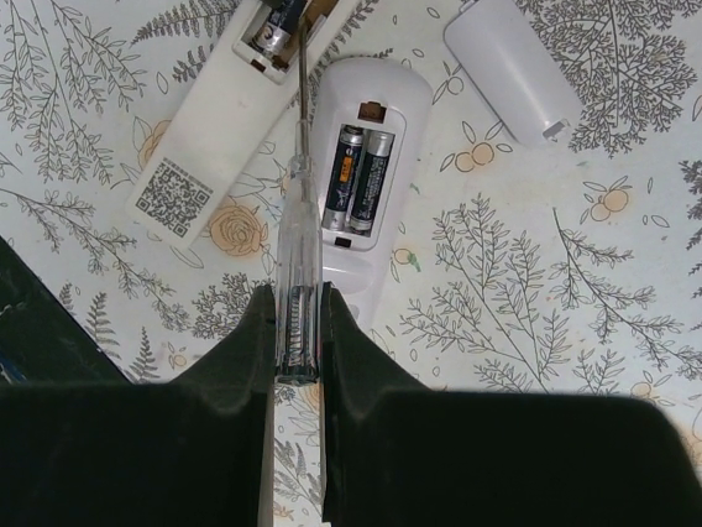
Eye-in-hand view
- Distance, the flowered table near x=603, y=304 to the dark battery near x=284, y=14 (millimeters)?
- Approximately 193 mm.
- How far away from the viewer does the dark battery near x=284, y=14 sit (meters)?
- Roughly 0.177 m from the viewpoint.
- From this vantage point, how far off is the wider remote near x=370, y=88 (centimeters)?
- It's about 18.5 cm away.
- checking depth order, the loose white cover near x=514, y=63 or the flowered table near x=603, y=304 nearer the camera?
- Should be the loose white cover.
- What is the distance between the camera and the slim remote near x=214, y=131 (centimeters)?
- Roughly 19.8 cm.
